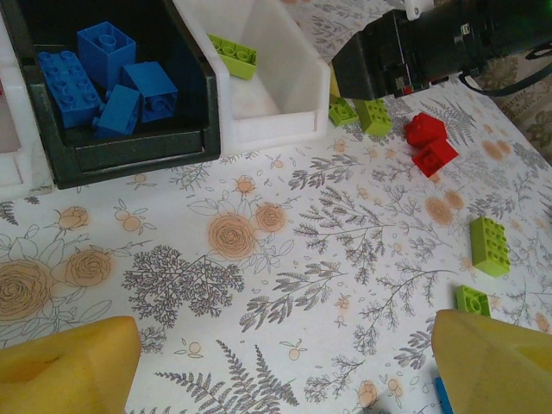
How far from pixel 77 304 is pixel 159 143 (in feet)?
0.409

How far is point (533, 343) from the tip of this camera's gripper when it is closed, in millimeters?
57

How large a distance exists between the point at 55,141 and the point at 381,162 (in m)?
0.330

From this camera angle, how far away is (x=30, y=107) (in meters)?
0.195

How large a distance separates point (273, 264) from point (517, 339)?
0.217 meters

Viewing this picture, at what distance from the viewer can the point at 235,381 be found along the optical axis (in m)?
0.225

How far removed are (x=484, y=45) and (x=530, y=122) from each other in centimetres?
50.8

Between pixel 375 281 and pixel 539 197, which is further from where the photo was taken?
pixel 539 197

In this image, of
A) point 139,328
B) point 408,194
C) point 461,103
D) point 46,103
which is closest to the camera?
point 46,103

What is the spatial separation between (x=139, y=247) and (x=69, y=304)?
2.22 inches

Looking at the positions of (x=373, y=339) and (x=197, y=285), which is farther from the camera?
(x=373, y=339)

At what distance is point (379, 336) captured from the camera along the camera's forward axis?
0.283 metres

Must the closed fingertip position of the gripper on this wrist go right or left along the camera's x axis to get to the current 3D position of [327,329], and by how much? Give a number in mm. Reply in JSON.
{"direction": "right", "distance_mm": 37}

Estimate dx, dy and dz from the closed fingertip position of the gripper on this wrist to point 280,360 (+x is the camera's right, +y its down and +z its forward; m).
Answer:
(-0.001, 0.076, 0.149)

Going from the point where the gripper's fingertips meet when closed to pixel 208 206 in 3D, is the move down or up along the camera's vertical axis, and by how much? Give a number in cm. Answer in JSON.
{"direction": "up", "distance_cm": 3.5}

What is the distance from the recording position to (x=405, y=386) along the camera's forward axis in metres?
0.269

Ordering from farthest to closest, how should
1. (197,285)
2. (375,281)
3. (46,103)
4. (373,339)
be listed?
(375,281) > (373,339) > (197,285) > (46,103)

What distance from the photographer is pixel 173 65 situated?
0.944ft

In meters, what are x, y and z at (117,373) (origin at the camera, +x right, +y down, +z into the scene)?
(-0.040, 0.041, 0.083)

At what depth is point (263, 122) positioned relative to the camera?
0.299m

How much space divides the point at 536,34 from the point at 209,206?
270 mm

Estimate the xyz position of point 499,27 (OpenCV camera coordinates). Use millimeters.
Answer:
(156, -127, 235)

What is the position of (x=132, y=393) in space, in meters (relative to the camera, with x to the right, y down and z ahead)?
(-0.088, 0.112, 0.200)

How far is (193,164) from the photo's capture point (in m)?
0.301

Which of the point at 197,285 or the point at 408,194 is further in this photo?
the point at 408,194

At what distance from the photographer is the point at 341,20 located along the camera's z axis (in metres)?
0.562

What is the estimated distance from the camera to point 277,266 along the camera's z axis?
0.281m
